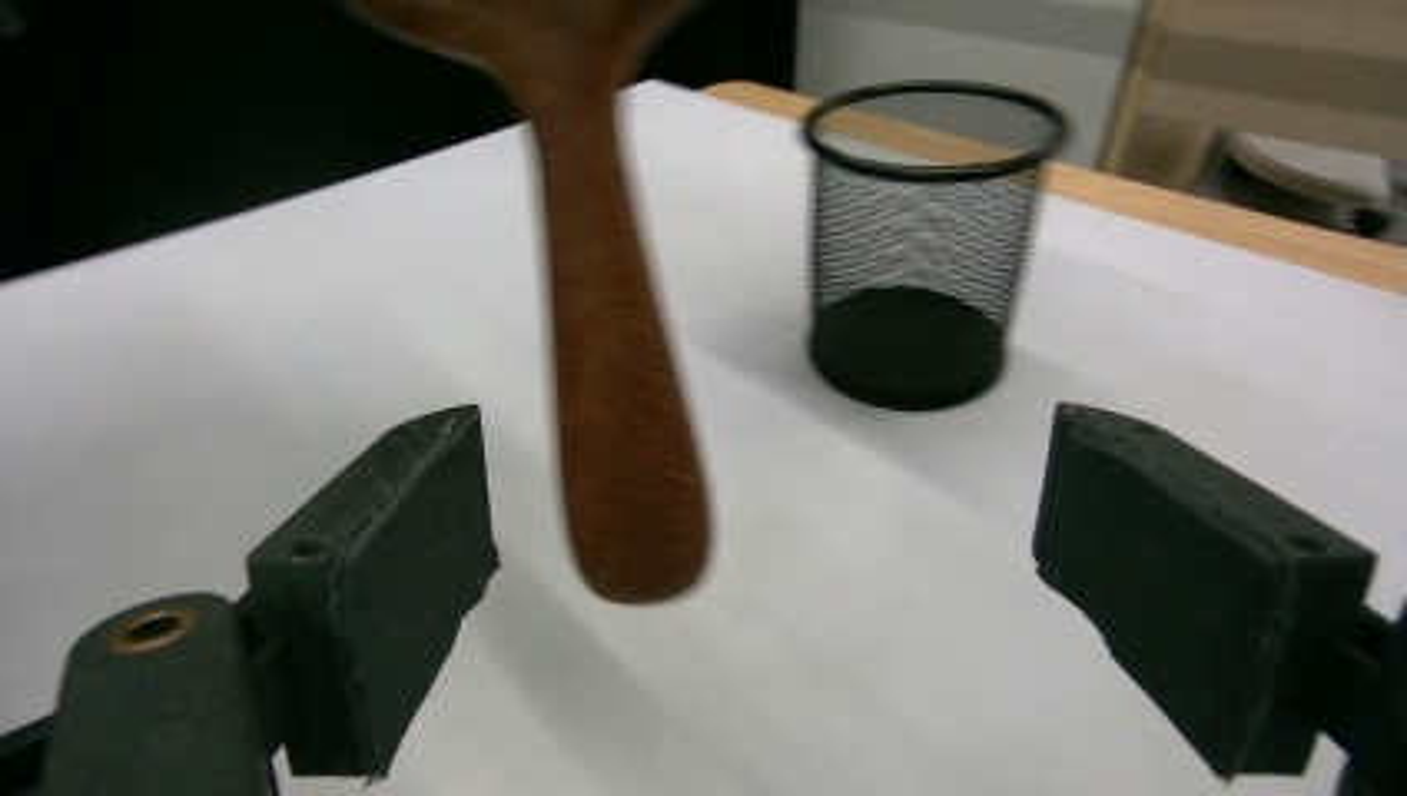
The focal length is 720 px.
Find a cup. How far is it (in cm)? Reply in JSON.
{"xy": [930, 147], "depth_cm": 28.1}
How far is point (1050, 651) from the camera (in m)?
0.20
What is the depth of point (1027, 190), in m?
0.23
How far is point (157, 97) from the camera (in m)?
0.86
